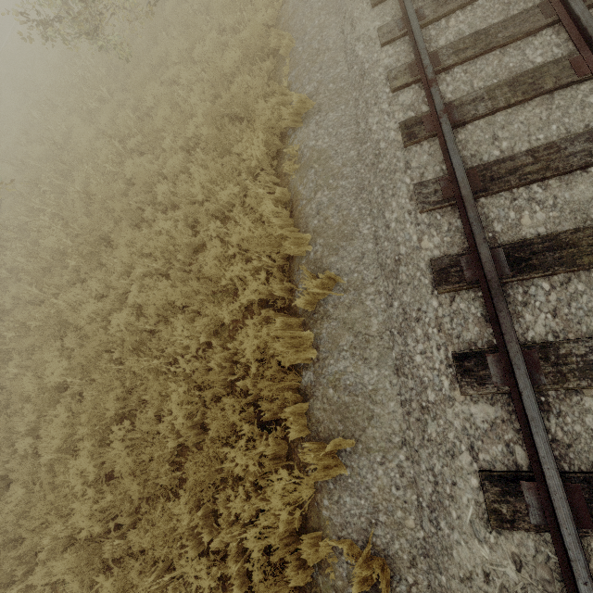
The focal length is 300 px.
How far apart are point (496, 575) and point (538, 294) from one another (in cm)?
241

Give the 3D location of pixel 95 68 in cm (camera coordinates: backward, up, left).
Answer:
(-961, 740, 650)

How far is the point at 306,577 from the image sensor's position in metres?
3.19

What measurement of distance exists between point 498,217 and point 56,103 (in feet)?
48.6

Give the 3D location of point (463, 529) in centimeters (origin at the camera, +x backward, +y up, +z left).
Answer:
(-255, -201, -144)

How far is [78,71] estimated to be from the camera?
10.3m

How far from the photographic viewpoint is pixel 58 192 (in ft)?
29.7

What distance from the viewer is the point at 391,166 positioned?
395 centimetres

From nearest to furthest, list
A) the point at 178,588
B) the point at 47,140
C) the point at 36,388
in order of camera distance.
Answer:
1. the point at 178,588
2. the point at 36,388
3. the point at 47,140

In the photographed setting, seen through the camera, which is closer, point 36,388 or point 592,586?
point 592,586

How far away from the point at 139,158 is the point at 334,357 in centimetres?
739

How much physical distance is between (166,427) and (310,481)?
2.74 m

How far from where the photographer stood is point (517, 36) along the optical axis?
12.1 feet

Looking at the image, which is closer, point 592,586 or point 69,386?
point 592,586

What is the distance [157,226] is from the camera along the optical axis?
6.33m

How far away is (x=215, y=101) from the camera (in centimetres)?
719

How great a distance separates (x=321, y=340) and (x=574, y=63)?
4217mm

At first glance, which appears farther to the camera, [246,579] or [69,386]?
[69,386]

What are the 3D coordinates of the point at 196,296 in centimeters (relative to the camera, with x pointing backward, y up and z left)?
(-530, -1, 178)

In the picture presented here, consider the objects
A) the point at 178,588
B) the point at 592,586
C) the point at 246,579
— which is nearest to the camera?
the point at 592,586

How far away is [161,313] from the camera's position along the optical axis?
5363 millimetres

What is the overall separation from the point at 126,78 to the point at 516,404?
12.4m

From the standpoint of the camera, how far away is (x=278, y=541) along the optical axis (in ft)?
11.4
